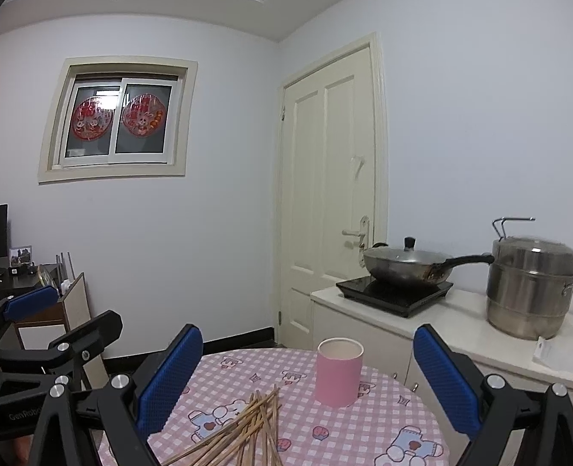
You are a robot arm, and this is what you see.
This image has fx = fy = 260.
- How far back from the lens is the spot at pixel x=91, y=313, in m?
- 1.306 meters
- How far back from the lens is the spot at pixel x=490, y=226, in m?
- 0.752 meters
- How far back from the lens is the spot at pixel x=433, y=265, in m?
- 0.659 meters
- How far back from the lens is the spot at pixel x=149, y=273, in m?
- 1.533 meters
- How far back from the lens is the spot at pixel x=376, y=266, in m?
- 0.774 meters
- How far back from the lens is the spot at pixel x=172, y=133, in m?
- 1.621 meters
